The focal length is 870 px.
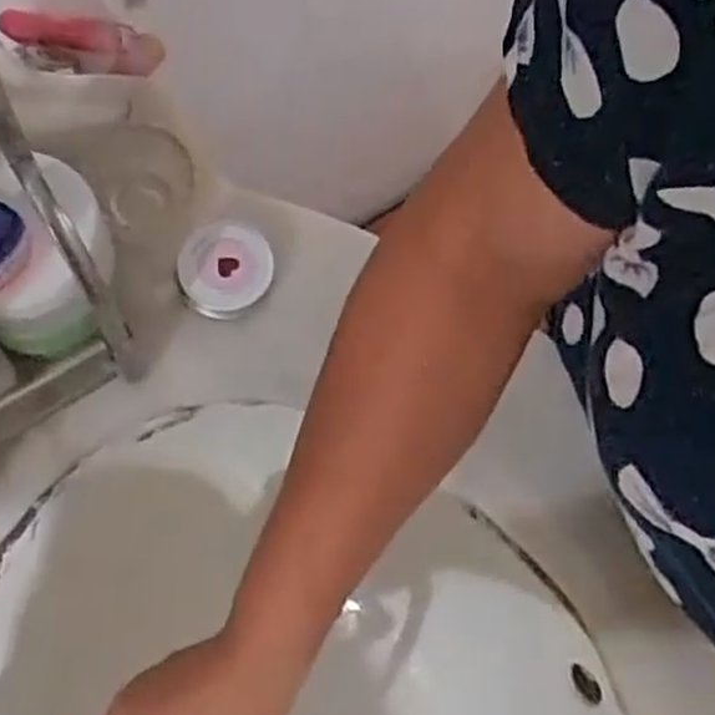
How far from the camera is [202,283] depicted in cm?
48.6

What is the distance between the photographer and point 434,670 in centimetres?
58.8

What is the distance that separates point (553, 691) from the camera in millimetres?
552

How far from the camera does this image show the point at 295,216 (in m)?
0.533

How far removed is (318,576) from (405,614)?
8.52 inches

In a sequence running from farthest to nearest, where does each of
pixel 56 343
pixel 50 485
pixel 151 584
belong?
pixel 151 584, pixel 50 485, pixel 56 343

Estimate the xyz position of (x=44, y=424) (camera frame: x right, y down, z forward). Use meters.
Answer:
(-0.175, 0.036, 0.466)

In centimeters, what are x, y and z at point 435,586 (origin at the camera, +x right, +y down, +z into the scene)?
(4.4, 14.2, 58.5)

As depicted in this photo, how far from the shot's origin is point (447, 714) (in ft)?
1.915

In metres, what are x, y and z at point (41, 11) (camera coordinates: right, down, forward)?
(-0.177, -0.194, 0.449)

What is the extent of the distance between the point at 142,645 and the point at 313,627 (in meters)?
0.442

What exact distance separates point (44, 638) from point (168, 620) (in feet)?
0.363

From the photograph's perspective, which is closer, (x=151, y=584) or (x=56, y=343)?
(x=56, y=343)

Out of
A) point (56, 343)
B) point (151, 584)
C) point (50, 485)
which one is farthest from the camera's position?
point (151, 584)

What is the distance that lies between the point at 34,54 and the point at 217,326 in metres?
0.184

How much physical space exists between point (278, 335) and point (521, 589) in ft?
0.698

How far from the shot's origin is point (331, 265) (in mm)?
522

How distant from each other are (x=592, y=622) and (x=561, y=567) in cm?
3.2

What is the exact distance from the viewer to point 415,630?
1.950ft

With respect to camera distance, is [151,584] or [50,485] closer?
[50,485]

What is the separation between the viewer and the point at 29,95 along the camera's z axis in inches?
14.69

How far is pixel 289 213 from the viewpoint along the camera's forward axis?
1.734 ft
